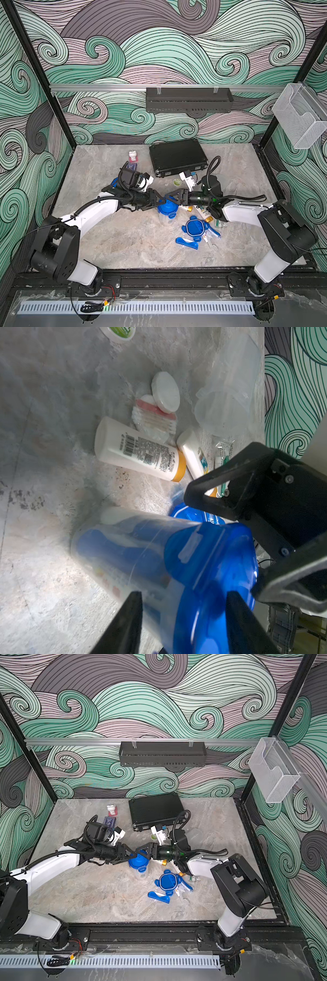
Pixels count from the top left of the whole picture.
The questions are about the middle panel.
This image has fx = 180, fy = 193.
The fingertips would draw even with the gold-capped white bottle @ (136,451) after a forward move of 12.6 cm.
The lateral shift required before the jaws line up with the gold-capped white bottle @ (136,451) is 4.7 cm left.
